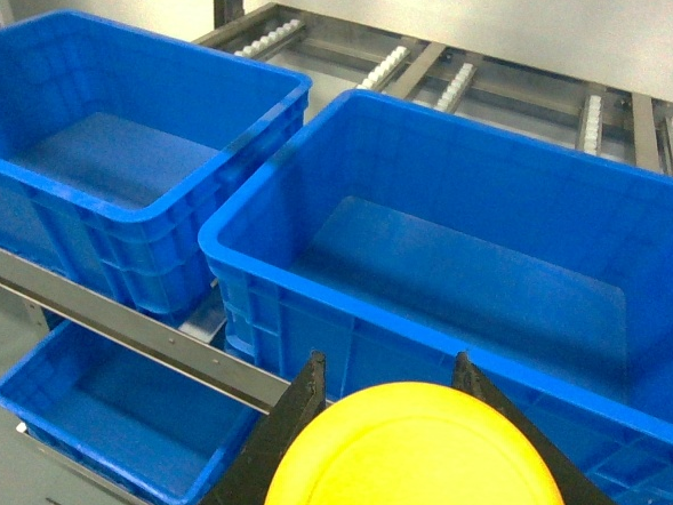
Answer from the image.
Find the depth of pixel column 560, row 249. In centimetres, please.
57.4 centimeters
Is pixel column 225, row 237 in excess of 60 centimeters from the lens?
no
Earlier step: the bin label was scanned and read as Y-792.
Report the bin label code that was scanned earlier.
The scanned bin label code was Y-792.
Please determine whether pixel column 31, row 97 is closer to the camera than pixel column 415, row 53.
yes
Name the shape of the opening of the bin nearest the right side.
Rectangular with rounded corners
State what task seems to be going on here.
A gripper seems to be working over empty bins, perhaps to pick or place items.
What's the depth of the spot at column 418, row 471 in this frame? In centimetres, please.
6.0 centimeters
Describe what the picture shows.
Empty blue plastic bins sit on and below a metal rack with rows of white rollers behind, and a rounded yellow part with dark fingers is at the bottom edge.
